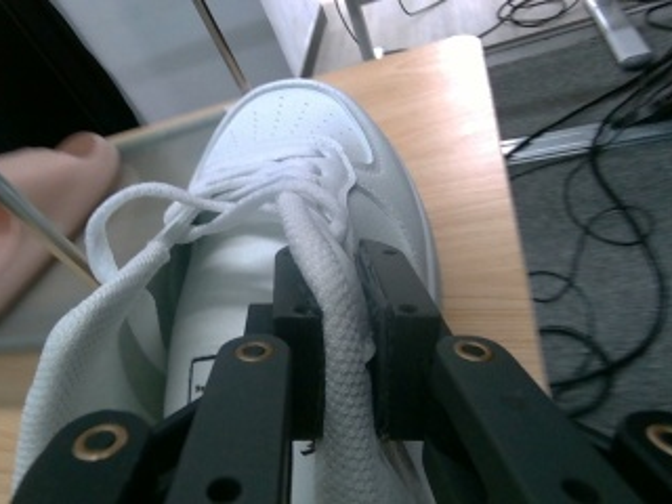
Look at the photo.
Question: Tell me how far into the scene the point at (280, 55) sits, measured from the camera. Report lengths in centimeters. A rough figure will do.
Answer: 166

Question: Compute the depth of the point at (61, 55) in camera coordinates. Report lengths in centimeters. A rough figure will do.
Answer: 150

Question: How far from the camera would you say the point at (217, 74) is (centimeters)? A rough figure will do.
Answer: 173

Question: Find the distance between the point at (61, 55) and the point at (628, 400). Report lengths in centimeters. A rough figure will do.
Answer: 185

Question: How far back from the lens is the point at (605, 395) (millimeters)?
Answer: 782

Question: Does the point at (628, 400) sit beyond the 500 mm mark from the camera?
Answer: Yes.

